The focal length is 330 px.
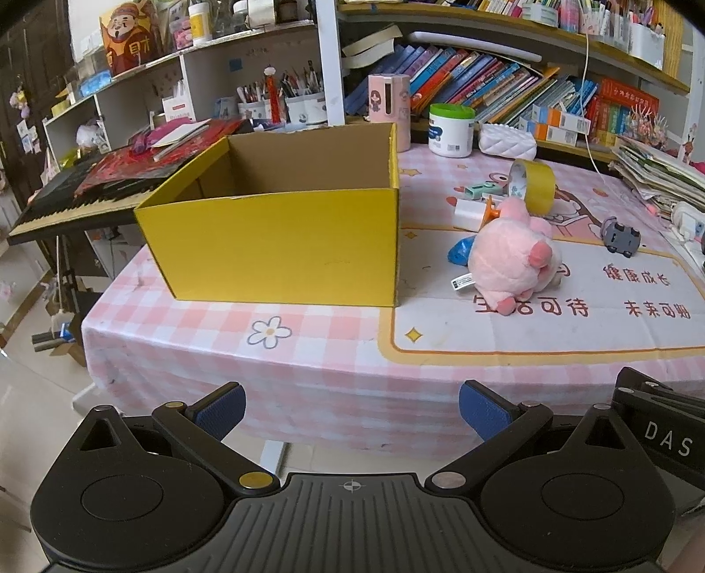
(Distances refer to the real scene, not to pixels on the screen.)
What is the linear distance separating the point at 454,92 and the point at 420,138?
0.501 feet

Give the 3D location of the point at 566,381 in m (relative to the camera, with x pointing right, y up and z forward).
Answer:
(0.180, -0.077, 0.224)

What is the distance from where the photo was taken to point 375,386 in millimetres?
256

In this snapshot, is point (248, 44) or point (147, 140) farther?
point (248, 44)

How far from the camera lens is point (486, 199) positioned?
0.401 meters

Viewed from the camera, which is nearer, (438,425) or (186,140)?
(438,425)

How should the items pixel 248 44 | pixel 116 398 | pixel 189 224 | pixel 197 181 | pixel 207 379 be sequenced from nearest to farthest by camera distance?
pixel 189 224
pixel 207 379
pixel 197 181
pixel 116 398
pixel 248 44

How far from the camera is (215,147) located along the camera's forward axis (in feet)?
1.243

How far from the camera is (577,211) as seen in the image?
439mm

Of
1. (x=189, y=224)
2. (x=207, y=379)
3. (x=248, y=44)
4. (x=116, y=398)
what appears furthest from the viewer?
(x=248, y=44)

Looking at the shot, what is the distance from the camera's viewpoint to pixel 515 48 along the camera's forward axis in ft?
1.746

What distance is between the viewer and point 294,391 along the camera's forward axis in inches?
10.95

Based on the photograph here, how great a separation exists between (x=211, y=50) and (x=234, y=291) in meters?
0.881

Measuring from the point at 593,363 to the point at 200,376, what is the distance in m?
0.378

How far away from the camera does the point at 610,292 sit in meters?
0.298

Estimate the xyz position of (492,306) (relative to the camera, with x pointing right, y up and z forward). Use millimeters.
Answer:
(129, -17, 284)

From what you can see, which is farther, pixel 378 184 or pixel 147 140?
pixel 147 140

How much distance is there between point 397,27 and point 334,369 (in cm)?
73.2

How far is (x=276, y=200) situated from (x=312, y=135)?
220 millimetres

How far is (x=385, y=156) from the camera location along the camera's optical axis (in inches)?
16.12

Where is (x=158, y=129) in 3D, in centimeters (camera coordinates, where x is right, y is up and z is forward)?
(-53.2, 44.3, 71.9)

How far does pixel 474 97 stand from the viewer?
648 mm

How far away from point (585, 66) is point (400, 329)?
91.5 cm
